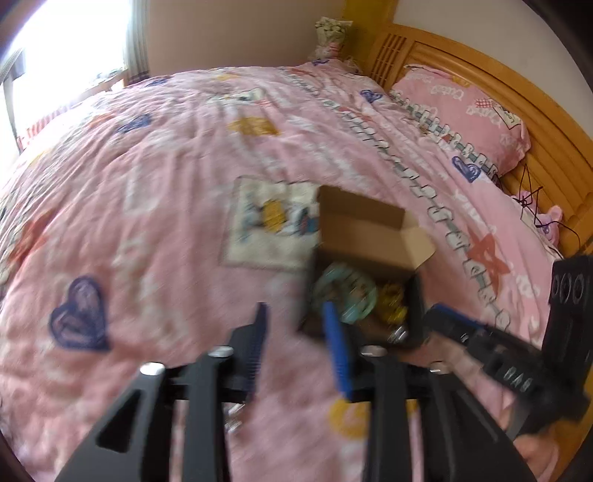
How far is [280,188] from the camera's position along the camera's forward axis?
367 mm

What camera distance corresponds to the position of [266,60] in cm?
121.2

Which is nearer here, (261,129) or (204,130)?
(204,130)

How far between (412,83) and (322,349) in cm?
113.6

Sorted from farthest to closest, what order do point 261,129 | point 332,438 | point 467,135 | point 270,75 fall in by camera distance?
point 270,75 → point 467,135 → point 261,129 → point 332,438

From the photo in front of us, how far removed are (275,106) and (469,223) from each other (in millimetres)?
603

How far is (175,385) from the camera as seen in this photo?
60 millimetres

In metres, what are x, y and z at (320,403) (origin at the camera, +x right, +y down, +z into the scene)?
(0.026, 0.153, 0.199)

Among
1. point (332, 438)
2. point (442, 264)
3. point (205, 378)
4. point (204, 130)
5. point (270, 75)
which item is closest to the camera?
point (205, 378)

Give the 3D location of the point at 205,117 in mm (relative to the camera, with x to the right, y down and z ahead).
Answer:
(-232, -358, 481)

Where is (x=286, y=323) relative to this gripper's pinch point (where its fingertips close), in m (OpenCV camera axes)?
(-0.009, 0.038, 0.107)

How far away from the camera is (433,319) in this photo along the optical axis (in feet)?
0.477

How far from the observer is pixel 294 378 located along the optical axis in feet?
0.692

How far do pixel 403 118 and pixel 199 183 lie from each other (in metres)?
0.783

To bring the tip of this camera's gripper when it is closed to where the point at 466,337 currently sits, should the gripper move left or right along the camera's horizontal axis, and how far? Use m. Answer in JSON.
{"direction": "right", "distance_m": 0.120}

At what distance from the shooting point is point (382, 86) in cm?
99.6

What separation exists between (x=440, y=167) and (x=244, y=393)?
0.689m

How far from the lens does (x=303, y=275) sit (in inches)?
10.93

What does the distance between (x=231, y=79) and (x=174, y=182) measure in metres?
0.723

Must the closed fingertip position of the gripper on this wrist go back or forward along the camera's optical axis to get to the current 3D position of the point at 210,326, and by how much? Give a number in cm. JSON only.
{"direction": "forward", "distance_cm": 9.4}

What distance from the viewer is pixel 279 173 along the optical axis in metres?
0.388

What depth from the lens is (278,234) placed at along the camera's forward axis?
310 mm

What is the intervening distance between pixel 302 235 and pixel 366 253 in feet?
0.299

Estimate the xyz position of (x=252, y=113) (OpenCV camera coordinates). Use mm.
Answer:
(-116, -386, 527)

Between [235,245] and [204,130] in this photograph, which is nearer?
[235,245]

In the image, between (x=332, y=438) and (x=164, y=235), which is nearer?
(x=332, y=438)

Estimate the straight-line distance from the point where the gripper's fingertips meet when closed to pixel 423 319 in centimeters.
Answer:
10.4
